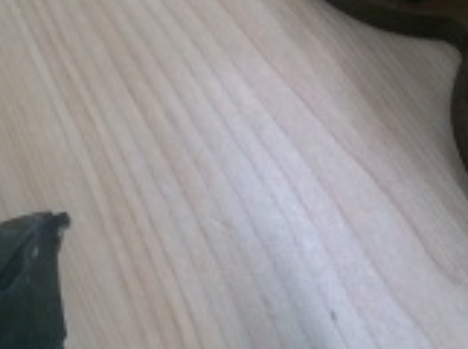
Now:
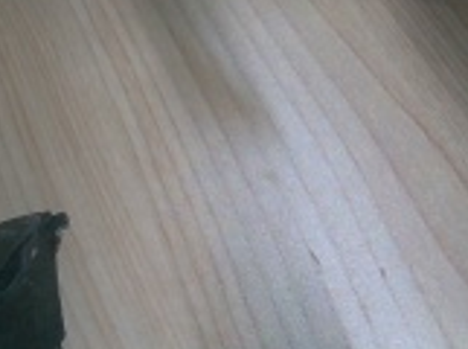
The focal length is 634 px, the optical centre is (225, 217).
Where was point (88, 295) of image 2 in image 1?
hidden
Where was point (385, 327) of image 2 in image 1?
out of view
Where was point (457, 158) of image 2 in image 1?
[403, 200]
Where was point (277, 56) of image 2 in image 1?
[231, 110]
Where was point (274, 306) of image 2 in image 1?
out of view
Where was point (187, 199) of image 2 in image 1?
[146, 251]
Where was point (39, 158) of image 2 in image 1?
[7, 217]
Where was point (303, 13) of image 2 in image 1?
[255, 67]
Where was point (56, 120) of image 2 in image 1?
[23, 180]
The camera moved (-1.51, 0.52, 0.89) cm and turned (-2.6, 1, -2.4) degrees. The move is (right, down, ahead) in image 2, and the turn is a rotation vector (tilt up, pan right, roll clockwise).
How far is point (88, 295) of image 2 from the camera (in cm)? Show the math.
In image 1: hidden, so can't triangulate
Estimated depth: about 15.7 cm
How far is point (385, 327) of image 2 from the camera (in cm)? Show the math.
In image 1: out of view, so can't triangulate
Estimated depth: about 15.3 cm
